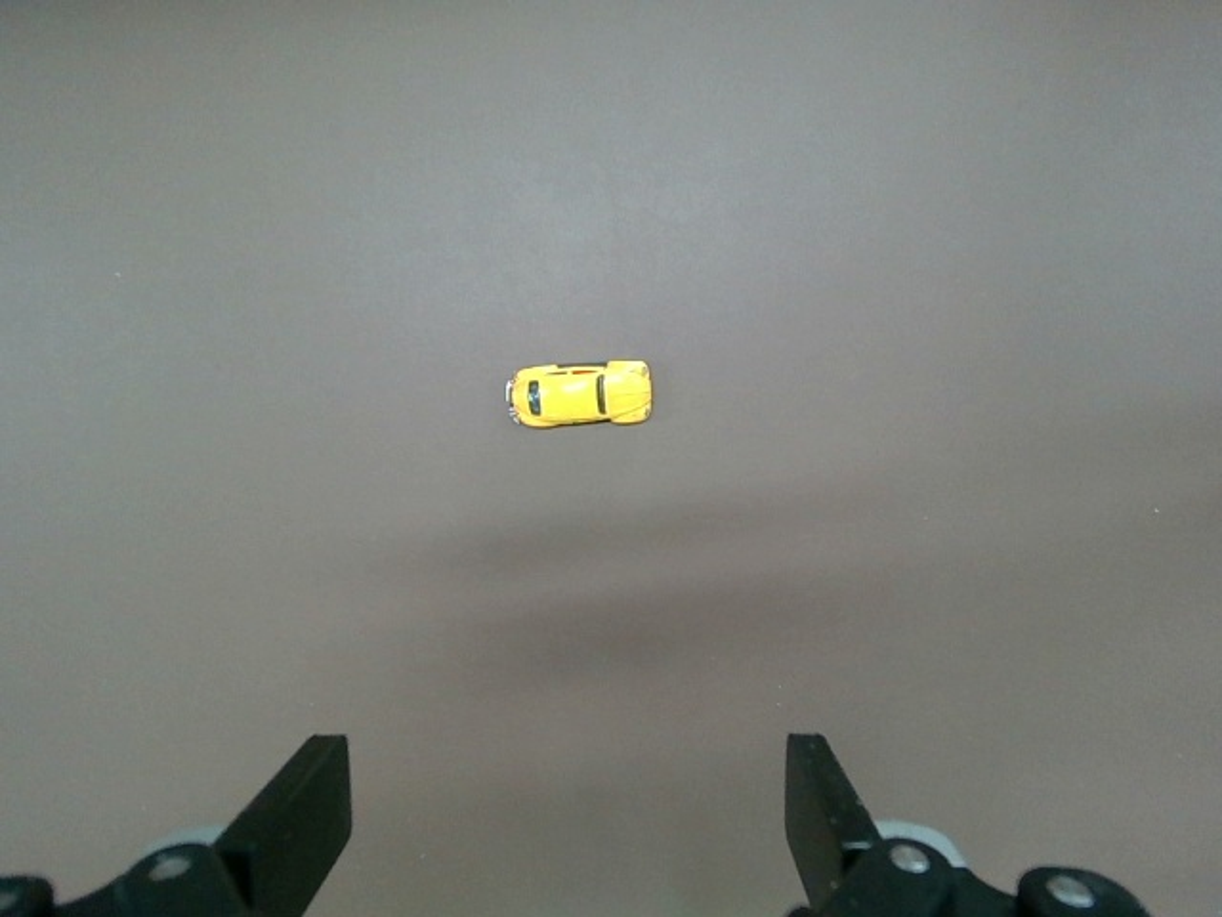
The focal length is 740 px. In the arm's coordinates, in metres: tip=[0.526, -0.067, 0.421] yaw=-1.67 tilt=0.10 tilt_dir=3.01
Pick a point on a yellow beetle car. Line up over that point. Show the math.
Yellow beetle car: pixel (577, 396)
Where the gripper would land: (605, 443)
Gap right in the picture ≈ -0.020 m
Gap up in the picture ≈ 0.039 m
Picture right, in the arm's axes = (cos(yaw), sin(yaw)) = (cos(-1.67), sin(-1.67)) = (-0.099, -0.995)
Picture up, in the arm's axes = (-sin(yaw), cos(yaw)) = (0.995, -0.099)
Move = gap right * picture right + gap up * picture up = -0.020 * (-0.099, -0.995) + 0.039 * (0.995, -0.099) = (0.041, 0.016) m
Goal = tip + move = (0.526, -0.067) + (0.041, 0.016) = (0.567, -0.051) m
Length of the move = sqrt(0.041^2 + 0.016^2) = 0.044 m
Lined up to begin with (within 0.02 m)? 0.044 >= 0.02, so no
